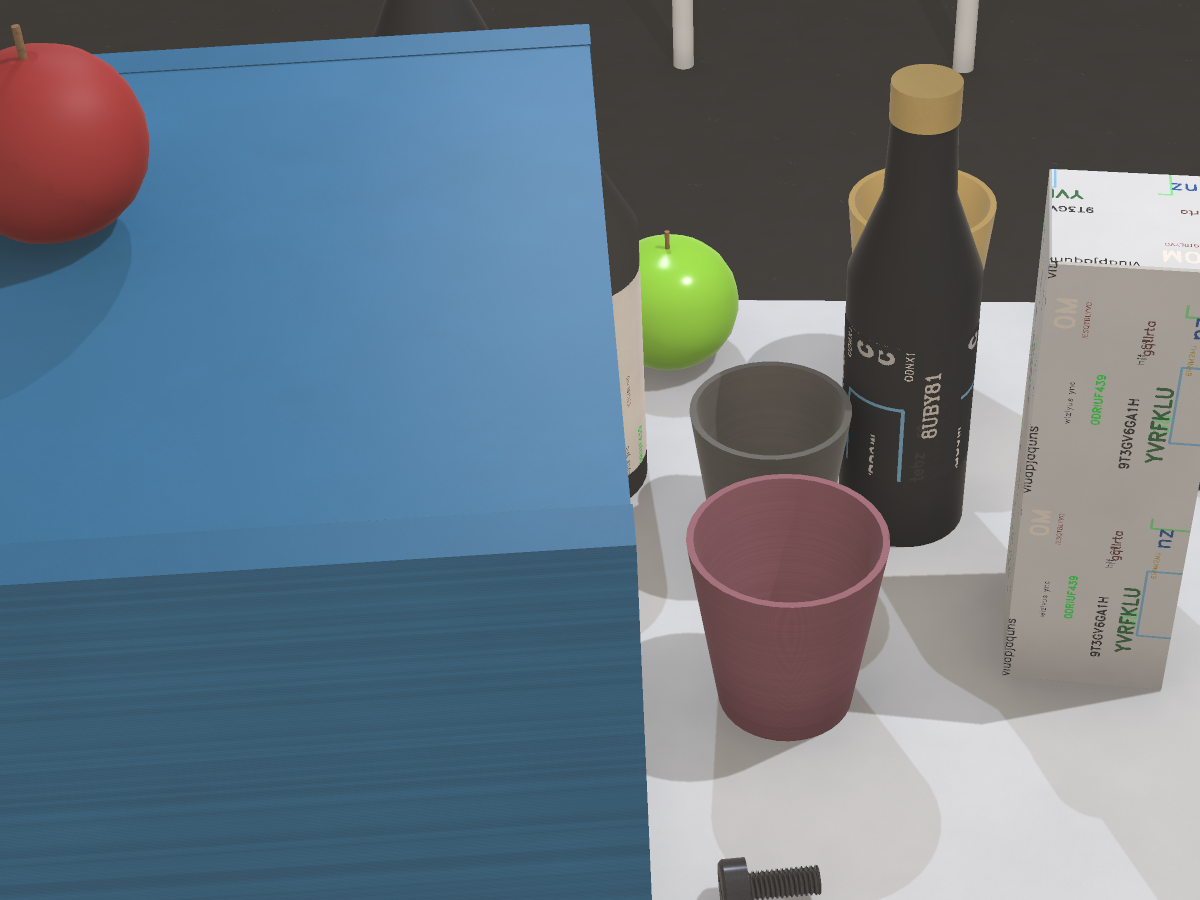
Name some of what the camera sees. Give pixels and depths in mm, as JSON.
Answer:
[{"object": "cup", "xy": [790, 560], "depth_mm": 870}, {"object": "bolt", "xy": [765, 882], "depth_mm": 773}]

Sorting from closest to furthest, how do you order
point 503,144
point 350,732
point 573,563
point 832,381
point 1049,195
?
1. point 573,563
2. point 350,732
3. point 503,144
4. point 1049,195
5. point 832,381

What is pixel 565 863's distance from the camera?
0.557m

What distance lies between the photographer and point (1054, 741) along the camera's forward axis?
845mm

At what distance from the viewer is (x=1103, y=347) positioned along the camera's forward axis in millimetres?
761

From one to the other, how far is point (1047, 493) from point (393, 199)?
1.069ft

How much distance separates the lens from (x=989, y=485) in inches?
38.56

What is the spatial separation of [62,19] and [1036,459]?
243.9 cm

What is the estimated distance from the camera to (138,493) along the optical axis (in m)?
0.510

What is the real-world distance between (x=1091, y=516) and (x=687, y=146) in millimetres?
1809

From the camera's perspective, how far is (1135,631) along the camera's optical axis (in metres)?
0.847

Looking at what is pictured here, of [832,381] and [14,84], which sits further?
[832,381]

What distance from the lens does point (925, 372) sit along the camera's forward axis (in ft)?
2.896

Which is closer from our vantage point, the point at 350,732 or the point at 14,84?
the point at 350,732

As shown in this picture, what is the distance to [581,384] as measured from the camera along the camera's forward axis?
1.765 feet

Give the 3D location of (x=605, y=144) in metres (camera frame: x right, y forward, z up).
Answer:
(0.007, 2.584, 0.396)

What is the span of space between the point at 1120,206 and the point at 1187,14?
218.3 cm

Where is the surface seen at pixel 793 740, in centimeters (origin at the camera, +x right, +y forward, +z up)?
(8.3, 85.2, -12.4)
